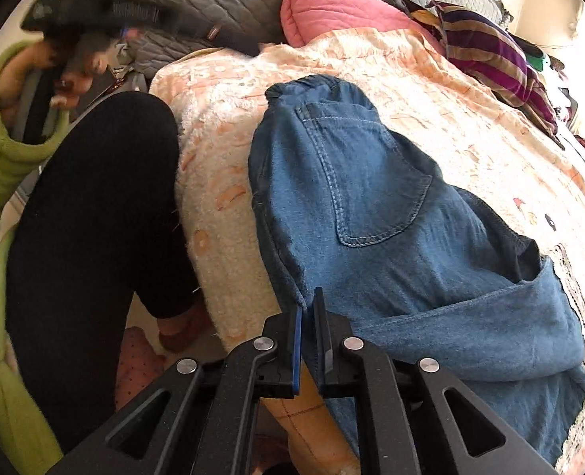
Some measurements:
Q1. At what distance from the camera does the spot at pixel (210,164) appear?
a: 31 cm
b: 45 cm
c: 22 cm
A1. c

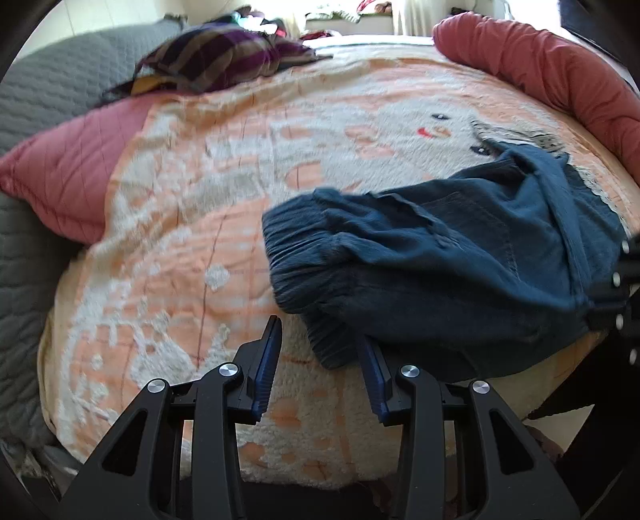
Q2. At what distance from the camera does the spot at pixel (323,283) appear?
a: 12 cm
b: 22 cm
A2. a

